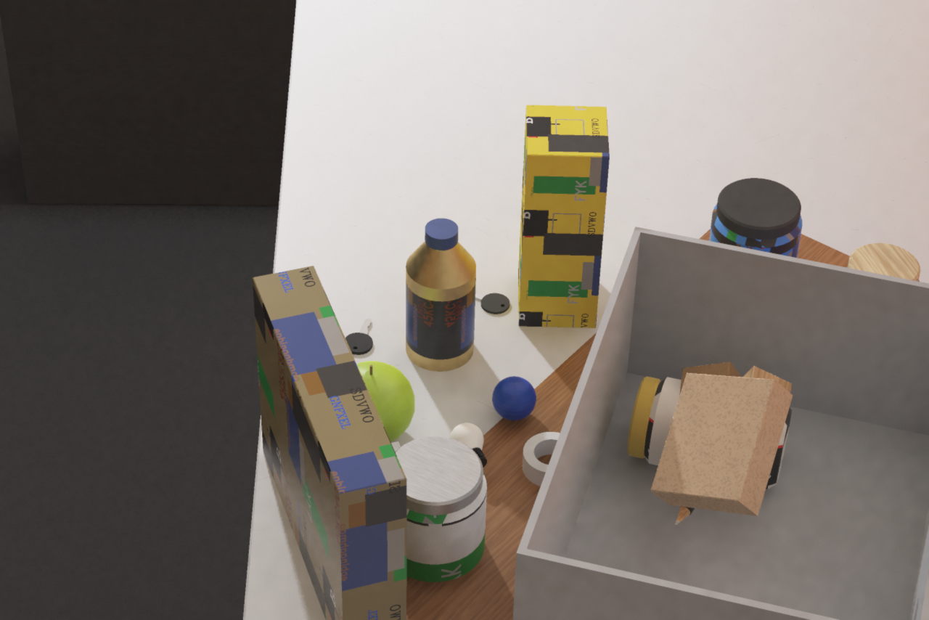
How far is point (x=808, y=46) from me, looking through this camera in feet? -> 7.7
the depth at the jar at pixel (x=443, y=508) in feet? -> 5.6
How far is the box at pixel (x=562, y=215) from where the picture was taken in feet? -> 6.3
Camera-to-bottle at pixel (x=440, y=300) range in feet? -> 6.2
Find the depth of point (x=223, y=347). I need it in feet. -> 9.7
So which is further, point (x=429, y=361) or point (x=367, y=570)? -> point (x=429, y=361)
